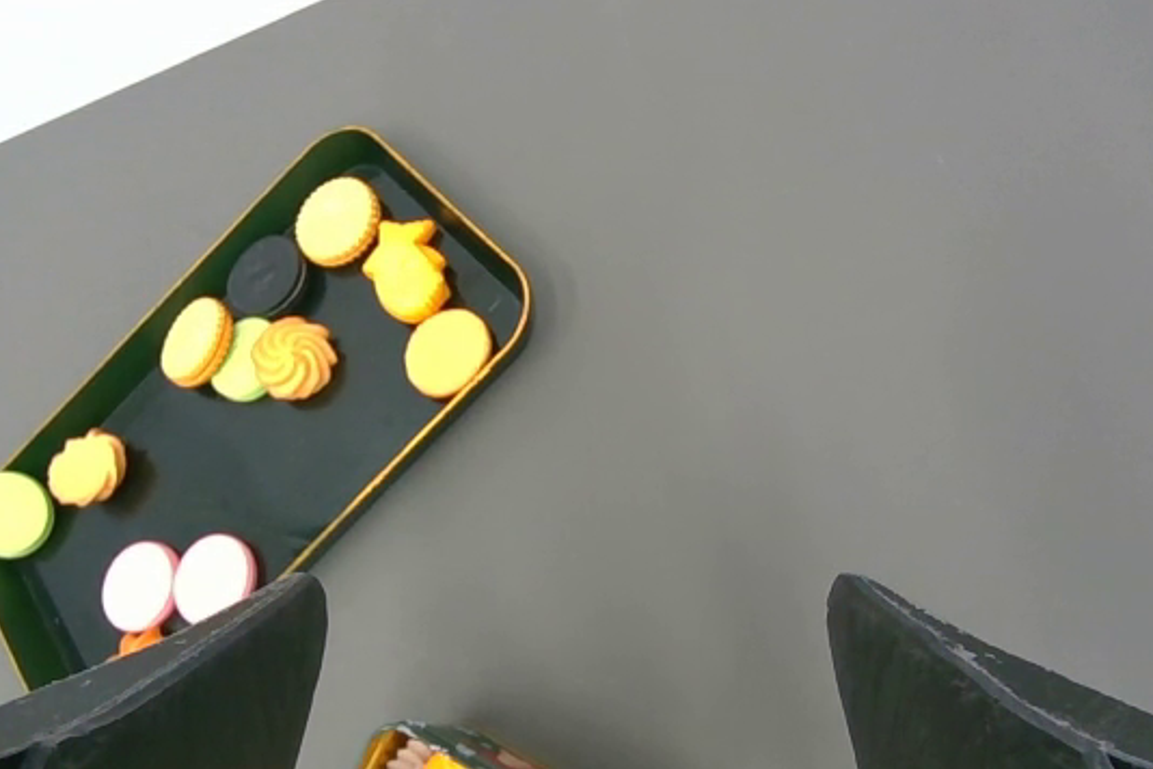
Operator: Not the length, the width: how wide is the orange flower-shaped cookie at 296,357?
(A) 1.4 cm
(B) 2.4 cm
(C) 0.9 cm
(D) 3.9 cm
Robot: (D)
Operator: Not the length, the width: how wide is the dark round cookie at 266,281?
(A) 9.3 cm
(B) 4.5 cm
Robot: (B)
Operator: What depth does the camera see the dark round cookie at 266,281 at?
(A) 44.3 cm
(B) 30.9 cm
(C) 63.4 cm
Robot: (A)
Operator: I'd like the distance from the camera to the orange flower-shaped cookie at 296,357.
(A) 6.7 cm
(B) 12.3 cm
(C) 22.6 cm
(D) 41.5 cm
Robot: (D)
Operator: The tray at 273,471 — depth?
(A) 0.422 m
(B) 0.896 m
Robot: (A)
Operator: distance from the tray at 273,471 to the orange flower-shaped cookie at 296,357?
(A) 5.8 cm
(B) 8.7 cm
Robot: (A)
